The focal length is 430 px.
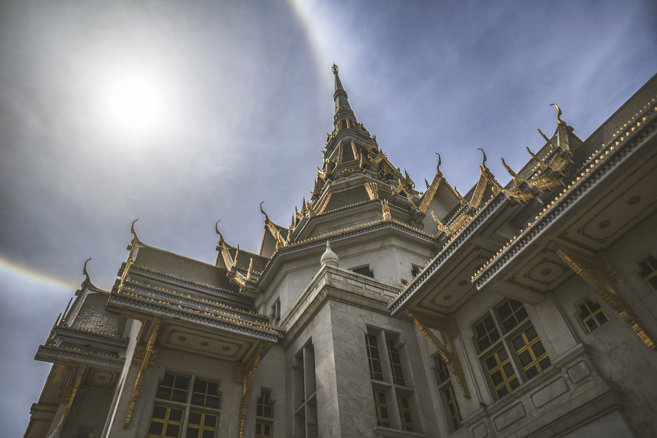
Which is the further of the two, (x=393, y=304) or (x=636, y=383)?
(x=393, y=304)

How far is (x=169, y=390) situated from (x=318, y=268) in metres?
8.62

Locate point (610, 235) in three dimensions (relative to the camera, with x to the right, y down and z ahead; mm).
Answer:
(6820, 400, 10375)

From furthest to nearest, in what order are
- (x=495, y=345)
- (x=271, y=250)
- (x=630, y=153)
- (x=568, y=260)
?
(x=271, y=250)
(x=495, y=345)
(x=568, y=260)
(x=630, y=153)

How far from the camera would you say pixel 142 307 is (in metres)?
13.7

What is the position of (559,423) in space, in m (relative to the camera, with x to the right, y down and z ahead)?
(5.35, 4.73, 9.91)

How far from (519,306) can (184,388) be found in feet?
37.2

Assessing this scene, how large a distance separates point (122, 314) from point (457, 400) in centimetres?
1083

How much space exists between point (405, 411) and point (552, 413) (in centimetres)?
496

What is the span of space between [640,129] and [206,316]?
12.9m

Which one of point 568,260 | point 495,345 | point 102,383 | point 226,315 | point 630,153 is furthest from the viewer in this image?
point 102,383

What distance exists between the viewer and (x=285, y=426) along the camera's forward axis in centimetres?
1512

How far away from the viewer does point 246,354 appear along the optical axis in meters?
15.8

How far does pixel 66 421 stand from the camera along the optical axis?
18188 mm

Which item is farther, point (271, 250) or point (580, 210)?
point (271, 250)

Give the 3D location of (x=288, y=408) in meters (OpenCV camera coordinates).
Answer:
(-1.45, 6.91, 15.66)

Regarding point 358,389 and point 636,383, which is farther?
point 358,389

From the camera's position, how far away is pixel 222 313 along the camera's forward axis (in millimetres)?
15227

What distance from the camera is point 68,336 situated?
65.0ft

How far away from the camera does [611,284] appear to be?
10172 millimetres

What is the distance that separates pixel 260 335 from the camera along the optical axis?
14.9 metres

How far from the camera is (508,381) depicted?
1193cm

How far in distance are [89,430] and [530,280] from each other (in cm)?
1899
